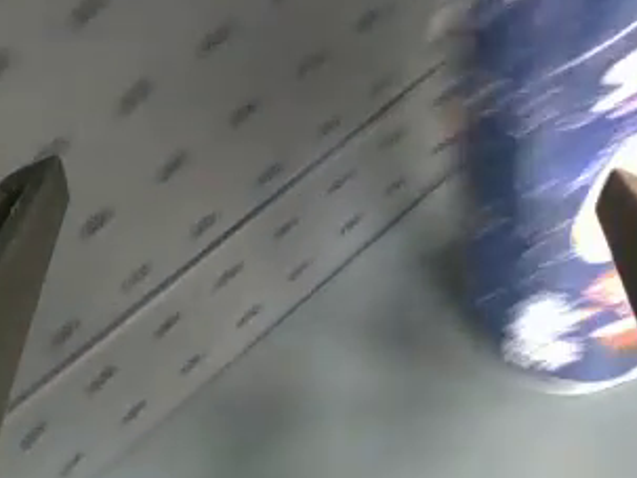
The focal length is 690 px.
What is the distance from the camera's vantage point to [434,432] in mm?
217

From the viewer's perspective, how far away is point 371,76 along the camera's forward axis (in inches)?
8.33

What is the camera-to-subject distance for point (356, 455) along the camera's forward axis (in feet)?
0.707

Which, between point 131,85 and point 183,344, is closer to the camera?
point 131,85

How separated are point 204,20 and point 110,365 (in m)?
0.102

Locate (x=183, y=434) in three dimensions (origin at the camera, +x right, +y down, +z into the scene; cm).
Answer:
(-4.5, 6.4, 22.5)

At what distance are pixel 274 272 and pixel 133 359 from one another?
0.054 meters

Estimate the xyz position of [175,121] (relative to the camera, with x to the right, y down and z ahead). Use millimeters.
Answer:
(-36, -30, 170)

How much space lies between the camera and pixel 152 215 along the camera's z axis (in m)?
0.180

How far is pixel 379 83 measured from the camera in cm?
21.6

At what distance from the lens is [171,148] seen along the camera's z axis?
17.3cm

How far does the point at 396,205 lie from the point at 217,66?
10.8 cm

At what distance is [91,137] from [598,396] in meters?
0.168

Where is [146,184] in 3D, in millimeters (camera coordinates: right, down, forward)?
(-44, -14, 173)

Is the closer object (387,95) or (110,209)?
(110,209)

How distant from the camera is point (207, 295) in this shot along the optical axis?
0.211 metres

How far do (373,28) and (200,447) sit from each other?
142 millimetres

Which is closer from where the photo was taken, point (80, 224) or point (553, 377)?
point (80, 224)

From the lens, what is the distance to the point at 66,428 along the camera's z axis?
0.197m

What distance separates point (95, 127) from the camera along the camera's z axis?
15.5 cm

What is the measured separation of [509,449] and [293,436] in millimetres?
66
